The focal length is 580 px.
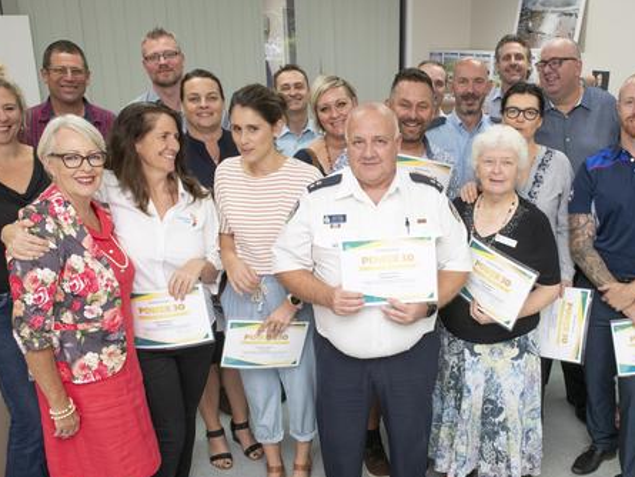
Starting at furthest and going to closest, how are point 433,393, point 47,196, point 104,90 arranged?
1. point 104,90
2. point 433,393
3. point 47,196

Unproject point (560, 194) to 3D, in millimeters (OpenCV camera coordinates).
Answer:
(1009, -181, 2327)

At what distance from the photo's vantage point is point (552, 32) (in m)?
5.34

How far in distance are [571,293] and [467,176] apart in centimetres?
75

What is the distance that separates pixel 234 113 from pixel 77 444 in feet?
4.00

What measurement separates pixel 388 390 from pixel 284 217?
2.42 ft

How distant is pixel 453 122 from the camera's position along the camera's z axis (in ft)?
9.63

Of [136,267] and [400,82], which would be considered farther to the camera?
[400,82]

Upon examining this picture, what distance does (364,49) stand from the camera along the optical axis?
6753 mm

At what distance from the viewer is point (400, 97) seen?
97.0 inches

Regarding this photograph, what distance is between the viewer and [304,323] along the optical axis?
2.35 metres

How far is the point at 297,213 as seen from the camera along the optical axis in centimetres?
192

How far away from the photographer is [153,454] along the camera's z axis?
1.99m

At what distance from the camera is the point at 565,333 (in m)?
2.28

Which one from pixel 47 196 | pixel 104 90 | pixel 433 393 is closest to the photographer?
pixel 47 196

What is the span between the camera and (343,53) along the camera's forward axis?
667cm

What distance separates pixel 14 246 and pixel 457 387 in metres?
1.63

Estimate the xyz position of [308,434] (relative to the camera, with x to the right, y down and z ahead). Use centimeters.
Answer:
(-3, 86, 254)

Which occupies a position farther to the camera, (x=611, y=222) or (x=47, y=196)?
(x=611, y=222)

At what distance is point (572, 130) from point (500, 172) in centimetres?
106

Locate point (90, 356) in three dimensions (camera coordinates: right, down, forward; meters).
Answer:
(-0.67, 0.35, 1.79)

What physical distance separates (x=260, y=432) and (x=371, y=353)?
89 cm

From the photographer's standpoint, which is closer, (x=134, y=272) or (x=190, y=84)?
(x=134, y=272)
